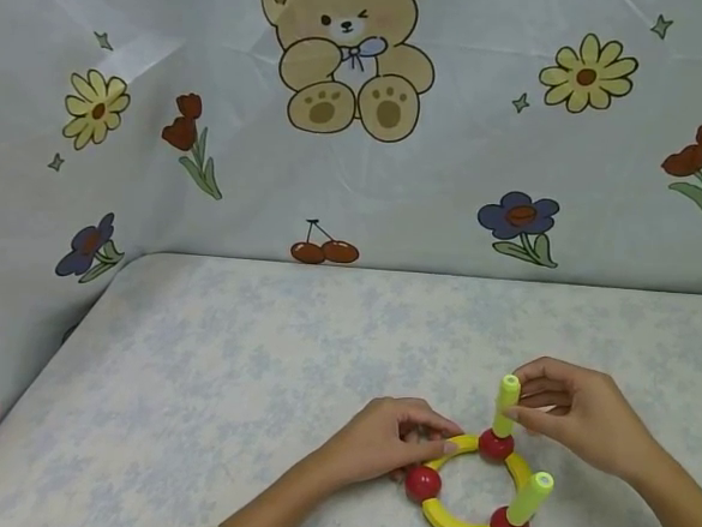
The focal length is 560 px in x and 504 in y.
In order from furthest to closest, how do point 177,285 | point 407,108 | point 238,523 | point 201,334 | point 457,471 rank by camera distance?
point 177,285
point 201,334
point 407,108
point 457,471
point 238,523

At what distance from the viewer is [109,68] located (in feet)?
1.90

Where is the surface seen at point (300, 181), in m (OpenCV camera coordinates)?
(-0.063, -0.116, 0.726)

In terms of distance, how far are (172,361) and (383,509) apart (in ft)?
1.05

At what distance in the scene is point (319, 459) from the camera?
51.8cm

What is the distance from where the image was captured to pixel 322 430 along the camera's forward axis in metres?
0.60

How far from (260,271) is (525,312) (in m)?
0.37

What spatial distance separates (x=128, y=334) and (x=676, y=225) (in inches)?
27.34

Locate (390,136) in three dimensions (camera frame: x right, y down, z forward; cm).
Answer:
(4.7, -16.3, 65.4)

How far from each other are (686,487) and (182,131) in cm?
68.1

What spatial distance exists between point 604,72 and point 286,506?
530 mm

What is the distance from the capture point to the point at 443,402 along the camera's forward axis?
0.61 meters

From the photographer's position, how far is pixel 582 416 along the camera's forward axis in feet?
1.47

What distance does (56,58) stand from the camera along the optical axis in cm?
51.3

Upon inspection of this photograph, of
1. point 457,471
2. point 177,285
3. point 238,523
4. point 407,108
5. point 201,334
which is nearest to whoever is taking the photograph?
point 238,523

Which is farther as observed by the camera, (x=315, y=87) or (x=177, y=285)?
(x=177, y=285)

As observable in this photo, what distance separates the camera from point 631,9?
477 millimetres

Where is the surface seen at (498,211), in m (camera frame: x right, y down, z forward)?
(0.183, -0.072, 0.686)

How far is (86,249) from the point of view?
70.5 centimetres

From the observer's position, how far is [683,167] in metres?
0.60

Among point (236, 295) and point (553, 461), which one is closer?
point (553, 461)

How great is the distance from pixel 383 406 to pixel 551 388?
16.0cm

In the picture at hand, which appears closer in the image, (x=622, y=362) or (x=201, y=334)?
(x=622, y=362)
